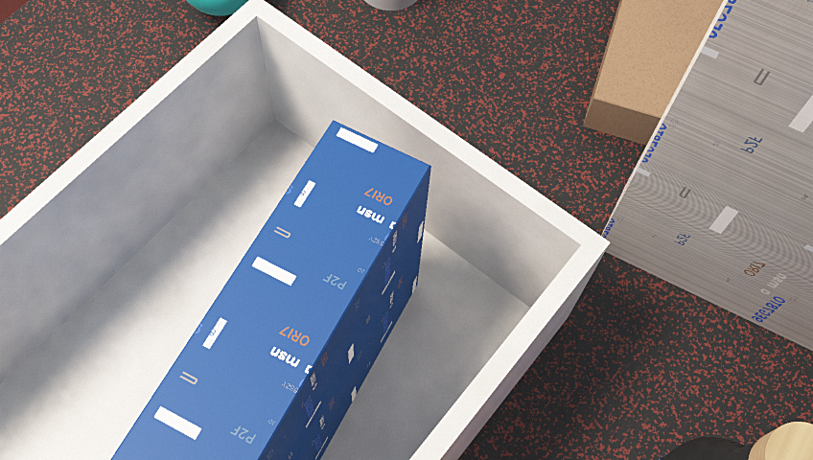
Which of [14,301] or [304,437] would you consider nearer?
[304,437]

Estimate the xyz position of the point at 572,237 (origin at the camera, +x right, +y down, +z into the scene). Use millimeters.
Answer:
(90, 4, 496)

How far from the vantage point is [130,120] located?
1.700ft

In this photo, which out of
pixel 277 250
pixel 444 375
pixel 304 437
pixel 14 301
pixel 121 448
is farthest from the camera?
pixel 444 375

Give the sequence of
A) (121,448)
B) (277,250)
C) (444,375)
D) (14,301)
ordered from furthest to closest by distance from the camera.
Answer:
1. (444,375)
2. (14,301)
3. (277,250)
4. (121,448)

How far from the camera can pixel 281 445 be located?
425 mm

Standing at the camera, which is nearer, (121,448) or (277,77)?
(121,448)

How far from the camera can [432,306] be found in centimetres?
60.1

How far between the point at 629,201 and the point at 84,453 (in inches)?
14.32

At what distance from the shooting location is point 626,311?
0.607 m

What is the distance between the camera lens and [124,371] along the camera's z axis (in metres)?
0.576

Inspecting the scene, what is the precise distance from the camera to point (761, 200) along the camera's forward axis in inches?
19.48

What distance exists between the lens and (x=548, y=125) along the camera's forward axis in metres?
0.667

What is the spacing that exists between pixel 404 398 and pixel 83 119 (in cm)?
30.6

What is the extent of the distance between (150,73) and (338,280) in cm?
32.1

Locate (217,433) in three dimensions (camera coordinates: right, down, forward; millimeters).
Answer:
(-83, 89, 399)

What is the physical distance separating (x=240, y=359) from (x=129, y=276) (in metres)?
0.219

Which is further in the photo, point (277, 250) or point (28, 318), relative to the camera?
point (28, 318)

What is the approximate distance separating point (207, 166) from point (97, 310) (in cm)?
11.9

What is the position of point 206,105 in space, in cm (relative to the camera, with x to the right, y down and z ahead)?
(-12.4, -7.7, 56.9)

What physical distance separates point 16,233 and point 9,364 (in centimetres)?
11.7

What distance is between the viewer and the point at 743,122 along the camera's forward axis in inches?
17.74

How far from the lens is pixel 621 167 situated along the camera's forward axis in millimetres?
654
